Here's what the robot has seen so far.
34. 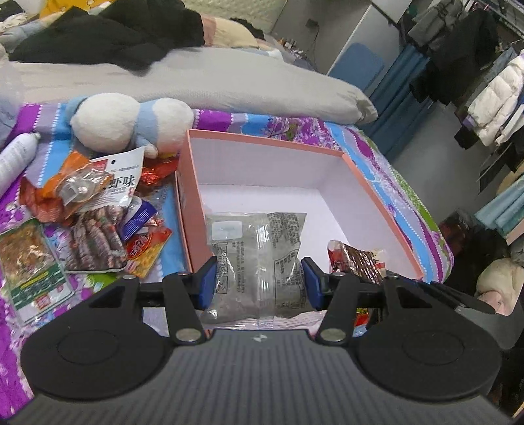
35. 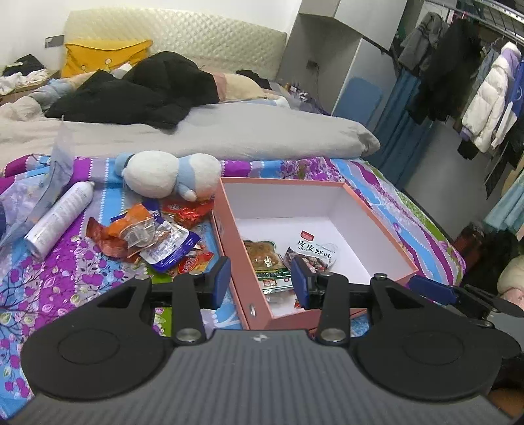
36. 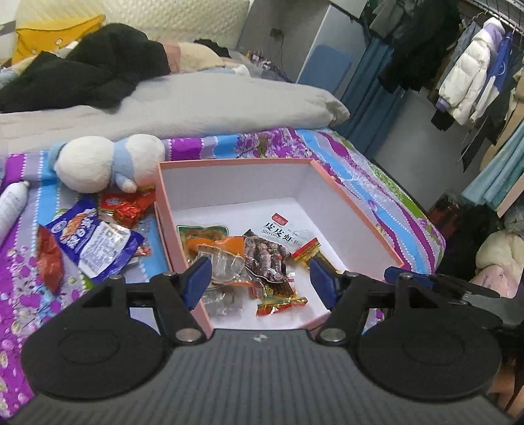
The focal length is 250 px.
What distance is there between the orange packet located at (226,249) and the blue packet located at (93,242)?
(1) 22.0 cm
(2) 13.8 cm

1

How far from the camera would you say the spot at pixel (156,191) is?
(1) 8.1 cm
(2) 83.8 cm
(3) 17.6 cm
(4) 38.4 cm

4

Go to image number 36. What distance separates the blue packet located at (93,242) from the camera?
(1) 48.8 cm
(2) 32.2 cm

2

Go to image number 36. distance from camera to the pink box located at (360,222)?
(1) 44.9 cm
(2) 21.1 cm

1

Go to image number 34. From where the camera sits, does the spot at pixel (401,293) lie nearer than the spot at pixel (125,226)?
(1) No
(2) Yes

2

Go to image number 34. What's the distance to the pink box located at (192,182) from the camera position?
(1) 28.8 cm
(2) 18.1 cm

1

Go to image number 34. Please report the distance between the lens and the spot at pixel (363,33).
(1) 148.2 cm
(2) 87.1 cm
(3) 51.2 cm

1

